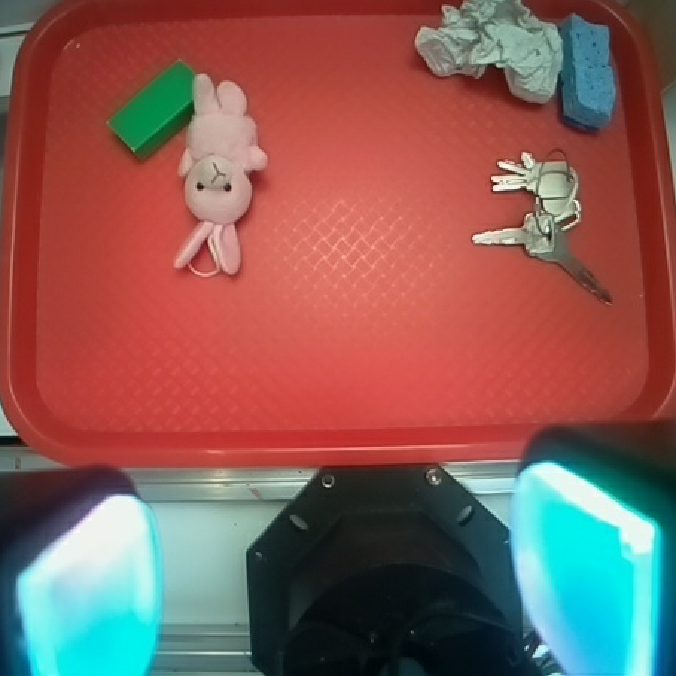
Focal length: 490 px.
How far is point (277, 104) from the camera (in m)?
0.316
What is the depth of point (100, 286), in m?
0.304
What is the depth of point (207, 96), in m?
0.296
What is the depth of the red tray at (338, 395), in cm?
30.6
